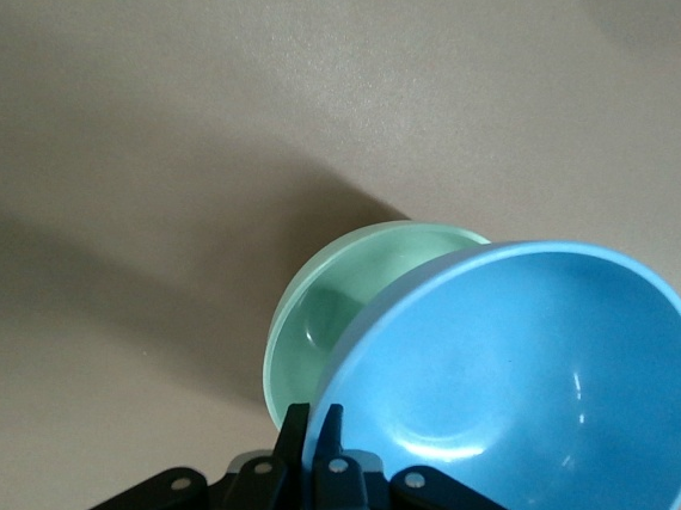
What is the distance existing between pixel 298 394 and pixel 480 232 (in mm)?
139

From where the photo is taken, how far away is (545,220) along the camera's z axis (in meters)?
0.281

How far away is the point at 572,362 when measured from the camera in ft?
0.591

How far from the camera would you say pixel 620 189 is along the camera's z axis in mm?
288

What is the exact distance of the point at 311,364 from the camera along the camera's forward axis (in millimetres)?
241

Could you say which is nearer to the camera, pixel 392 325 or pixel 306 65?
pixel 392 325

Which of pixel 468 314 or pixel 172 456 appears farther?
pixel 172 456

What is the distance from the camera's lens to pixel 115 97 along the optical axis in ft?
0.650

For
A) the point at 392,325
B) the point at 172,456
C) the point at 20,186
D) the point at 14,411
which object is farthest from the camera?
the point at 172,456

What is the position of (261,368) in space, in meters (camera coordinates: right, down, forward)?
(-0.045, 0.065, 0.263)

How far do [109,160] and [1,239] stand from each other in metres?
0.059

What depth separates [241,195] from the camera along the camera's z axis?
0.227 metres

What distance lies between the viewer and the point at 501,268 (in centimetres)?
16.4

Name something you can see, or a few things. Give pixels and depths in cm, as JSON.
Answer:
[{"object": "blue bowl", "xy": [531, 382], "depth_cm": 18.6}, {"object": "green bowl", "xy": [329, 324], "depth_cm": 24.6}]

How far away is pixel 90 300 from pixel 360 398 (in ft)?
0.468

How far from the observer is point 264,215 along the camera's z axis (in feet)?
0.766

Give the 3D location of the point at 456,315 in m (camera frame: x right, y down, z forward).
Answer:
(0.044, 0.023, 0.174)

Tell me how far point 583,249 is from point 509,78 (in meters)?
0.143
